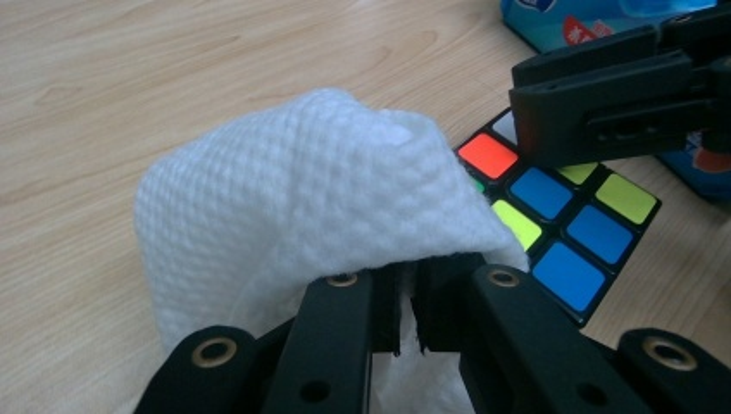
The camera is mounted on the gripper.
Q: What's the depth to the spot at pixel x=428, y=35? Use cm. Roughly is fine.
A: 26 cm
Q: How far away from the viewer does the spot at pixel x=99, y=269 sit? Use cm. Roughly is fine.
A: 14 cm
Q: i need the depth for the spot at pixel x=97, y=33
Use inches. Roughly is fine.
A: 9 in
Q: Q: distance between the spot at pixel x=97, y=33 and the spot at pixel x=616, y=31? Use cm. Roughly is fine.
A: 30 cm
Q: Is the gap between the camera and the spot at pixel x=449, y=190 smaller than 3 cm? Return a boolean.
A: False
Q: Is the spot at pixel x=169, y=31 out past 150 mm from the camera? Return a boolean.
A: True
